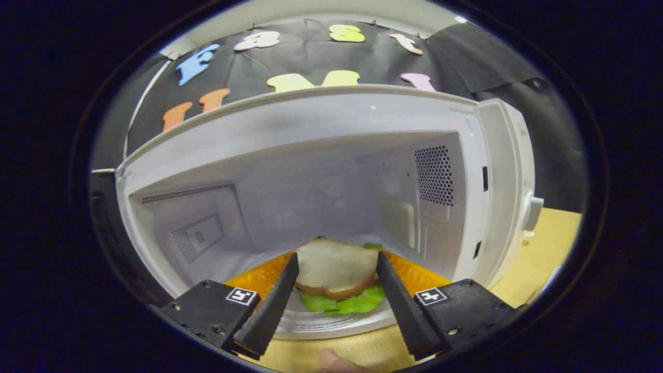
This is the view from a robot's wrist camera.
Q: Distance of pixel 434,289 from the lens (cm)?
A: 6
Q: Say the depth of pixel 296,229. Give it in cm.
A: 38
Q: Check which of pixel 404,272 and pixel 272,262 is farther from the camera.
A: pixel 272,262
Q: What's the distance to pixel 405,264 from the camera position (cm)?
A: 11
Q: Farther one, pixel 358,192 or pixel 277,115?
A: pixel 358,192
